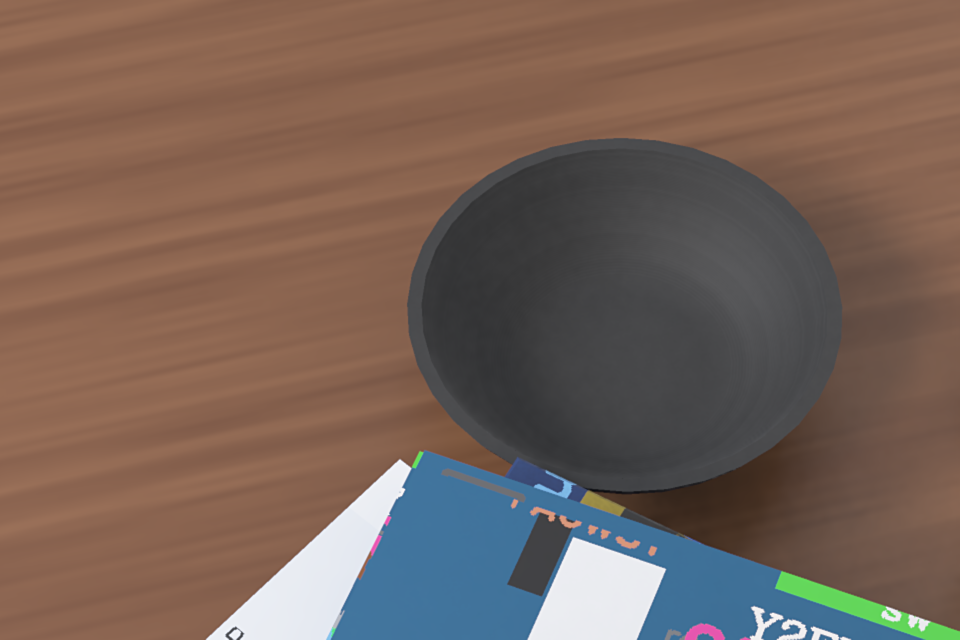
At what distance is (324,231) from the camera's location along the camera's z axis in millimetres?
541

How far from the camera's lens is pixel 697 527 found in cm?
49.5

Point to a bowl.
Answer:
(625, 314)

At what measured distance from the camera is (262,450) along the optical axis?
508mm

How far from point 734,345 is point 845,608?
4.31 inches

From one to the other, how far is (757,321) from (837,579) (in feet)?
0.20

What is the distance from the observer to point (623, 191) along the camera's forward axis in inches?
20.72

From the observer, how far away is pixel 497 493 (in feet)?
1.41

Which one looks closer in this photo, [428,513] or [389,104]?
[428,513]

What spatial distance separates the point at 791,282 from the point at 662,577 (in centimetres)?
11.0

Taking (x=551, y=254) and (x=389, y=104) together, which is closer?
(x=551, y=254)

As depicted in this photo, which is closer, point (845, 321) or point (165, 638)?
point (165, 638)

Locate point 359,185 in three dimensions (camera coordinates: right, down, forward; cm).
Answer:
(-2.8, -3.1, 54.9)

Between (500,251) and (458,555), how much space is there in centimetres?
11.3

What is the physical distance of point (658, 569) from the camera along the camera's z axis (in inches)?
16.58

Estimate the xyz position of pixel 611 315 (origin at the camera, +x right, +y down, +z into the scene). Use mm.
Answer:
(29, -1, 522)

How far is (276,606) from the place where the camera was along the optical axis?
0.43 m

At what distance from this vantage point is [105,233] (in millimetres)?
542
